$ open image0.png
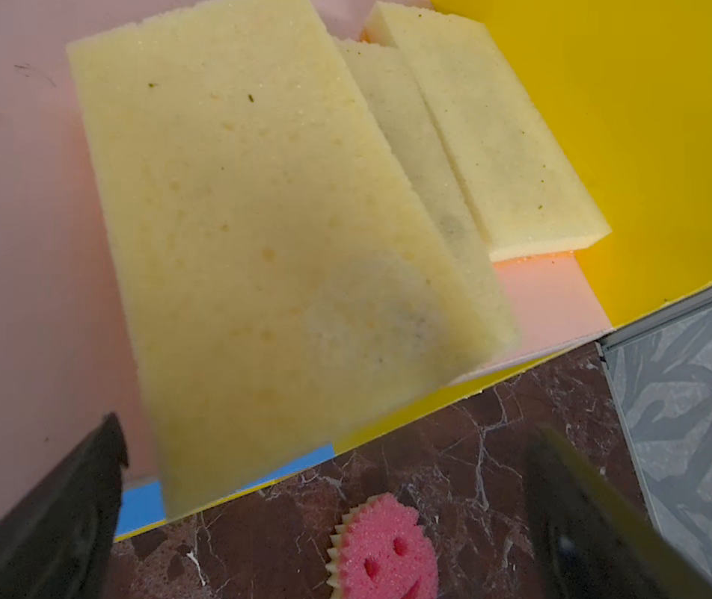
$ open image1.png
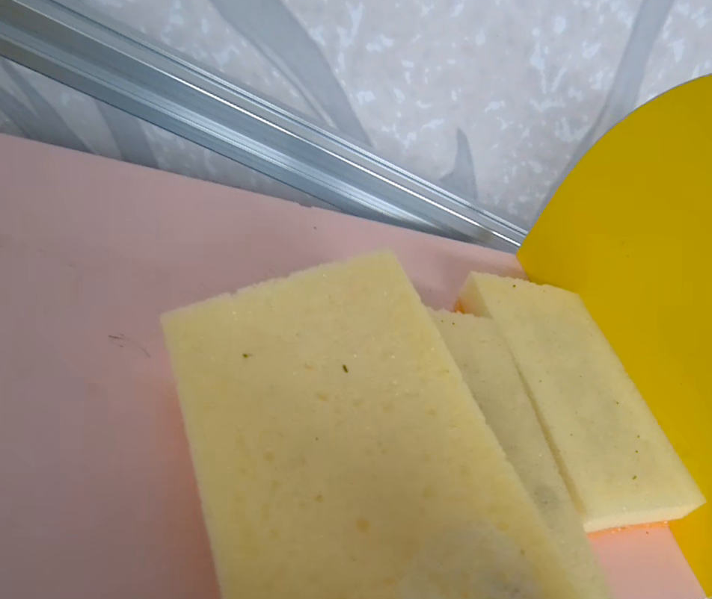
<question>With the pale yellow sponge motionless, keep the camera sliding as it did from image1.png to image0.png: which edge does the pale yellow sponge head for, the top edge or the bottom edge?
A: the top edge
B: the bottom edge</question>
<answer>A</answer>
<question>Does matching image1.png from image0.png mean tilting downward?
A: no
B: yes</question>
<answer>A</answer>
